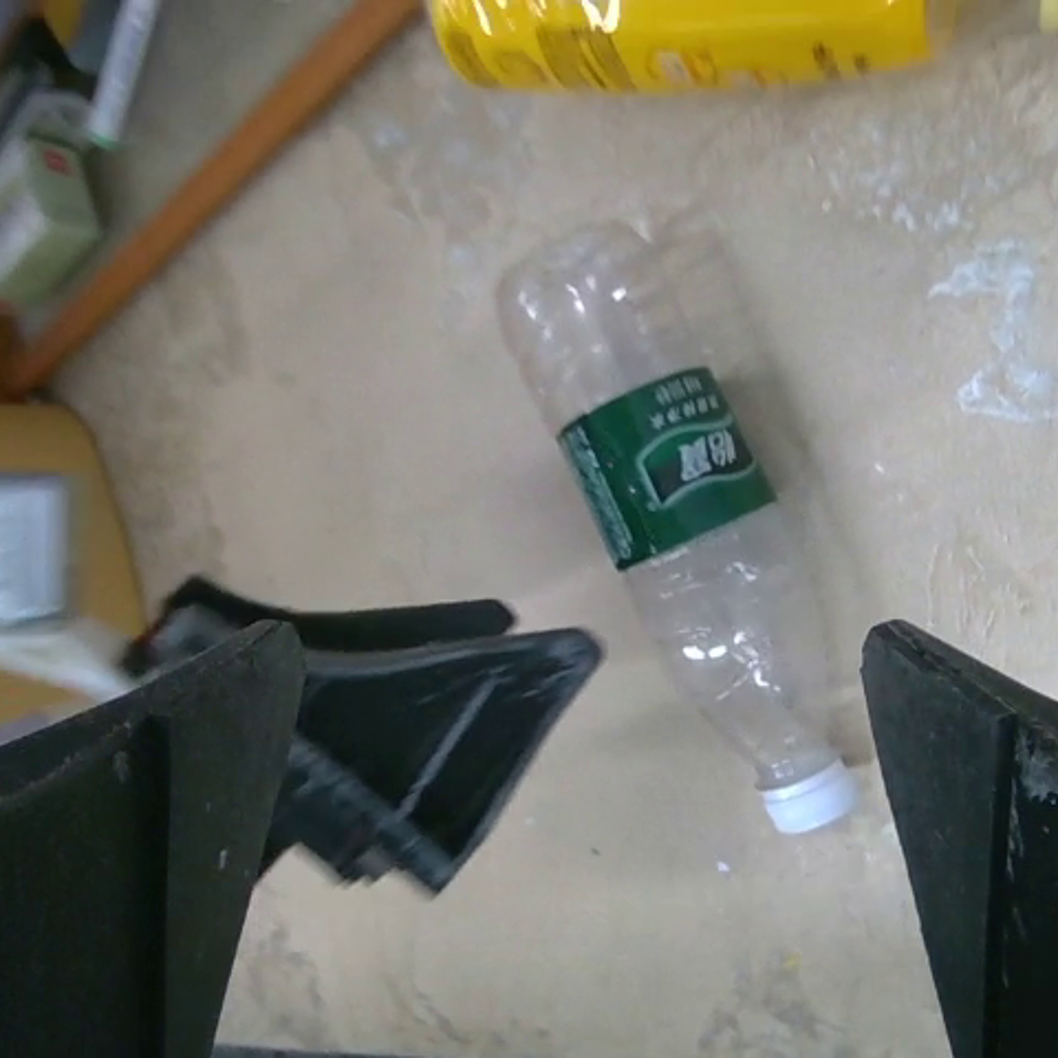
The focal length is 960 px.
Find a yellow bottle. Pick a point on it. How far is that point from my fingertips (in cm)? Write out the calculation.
Where the fingertips would meet: at (581, 643), depth: about 15.0 cm
Yellow bottle: at (536, 45), depth: about 32.0 cm
Forward = object depth - fingertip depth = 32.0 - 15.0 = 17.0 cm
Right of the fingertips: about -1.7 cm
Down from the fingertips: about -18.4 cm
Straight-line distance = sqrt(forward^2 + right^2 + down^2) = sqrt(17.0^2 + (-1.7)^2 + (-18.4)^2) = 25.1 cm
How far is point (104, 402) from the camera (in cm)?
62.4
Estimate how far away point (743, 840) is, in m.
0.398
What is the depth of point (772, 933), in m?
0.398
